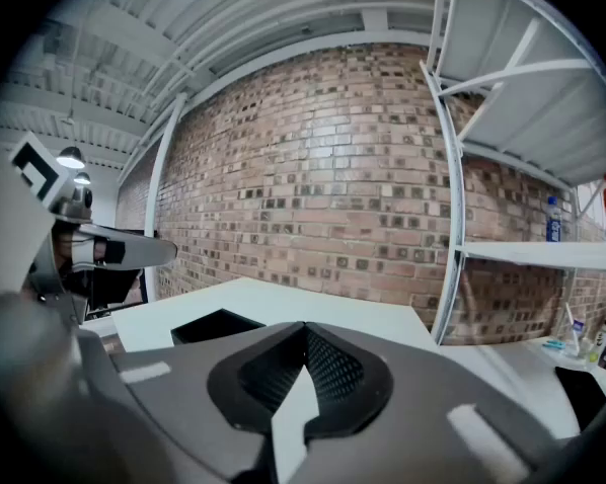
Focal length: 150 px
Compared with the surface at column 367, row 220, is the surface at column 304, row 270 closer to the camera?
no
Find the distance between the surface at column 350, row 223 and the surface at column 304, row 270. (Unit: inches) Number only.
11.4
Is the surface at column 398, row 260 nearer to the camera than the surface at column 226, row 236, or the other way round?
surface at column 398, row 260
